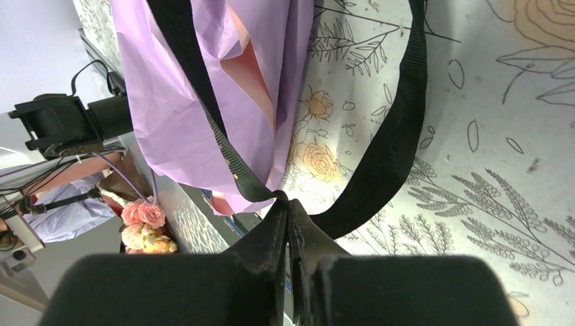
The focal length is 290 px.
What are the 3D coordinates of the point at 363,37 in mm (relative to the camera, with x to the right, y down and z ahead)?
(33, -58, 131)

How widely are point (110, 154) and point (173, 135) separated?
698 millimetres

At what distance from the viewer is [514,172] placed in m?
0.107

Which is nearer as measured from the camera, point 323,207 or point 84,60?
point 323,207

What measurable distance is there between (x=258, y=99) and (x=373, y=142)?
0.202 ft

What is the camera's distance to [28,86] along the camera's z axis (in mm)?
625

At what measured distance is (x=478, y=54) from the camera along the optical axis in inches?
3.96

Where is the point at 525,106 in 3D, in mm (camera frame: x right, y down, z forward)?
(78, -20, 96)

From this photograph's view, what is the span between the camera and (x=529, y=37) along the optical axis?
0.292ft

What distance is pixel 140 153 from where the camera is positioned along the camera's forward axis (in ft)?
2.094

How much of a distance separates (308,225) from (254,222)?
22.2cm

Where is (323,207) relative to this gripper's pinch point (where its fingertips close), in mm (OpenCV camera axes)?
(24, 11, 59)

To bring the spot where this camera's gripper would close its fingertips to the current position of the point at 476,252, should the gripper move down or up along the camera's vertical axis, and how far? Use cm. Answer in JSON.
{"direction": "down", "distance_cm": 2.0}

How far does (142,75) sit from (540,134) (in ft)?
0.651

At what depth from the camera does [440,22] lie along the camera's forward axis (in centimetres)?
10.5

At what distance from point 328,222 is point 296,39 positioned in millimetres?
94

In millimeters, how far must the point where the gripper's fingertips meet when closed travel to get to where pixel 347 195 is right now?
32

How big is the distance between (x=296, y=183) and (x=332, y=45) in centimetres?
10.6

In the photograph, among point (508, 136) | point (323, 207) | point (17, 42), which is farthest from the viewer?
point (17, 42)

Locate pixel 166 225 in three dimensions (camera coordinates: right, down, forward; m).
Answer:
(-0.324, 0.155, 0.765)

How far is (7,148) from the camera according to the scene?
372 millimetres

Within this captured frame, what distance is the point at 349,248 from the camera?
20.3 cm

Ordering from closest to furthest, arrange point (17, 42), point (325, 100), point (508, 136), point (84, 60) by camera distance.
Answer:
1. point (508, 136)
2. point (325, 100)
3. point (17, 42)
4. point (84, 60)

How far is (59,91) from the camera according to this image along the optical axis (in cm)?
66.8

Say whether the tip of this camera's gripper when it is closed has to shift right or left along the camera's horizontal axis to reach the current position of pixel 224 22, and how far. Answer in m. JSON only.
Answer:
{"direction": "left", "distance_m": 0.024}

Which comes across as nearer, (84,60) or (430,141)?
(430,141)

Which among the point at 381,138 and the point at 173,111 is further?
the point at 173,111
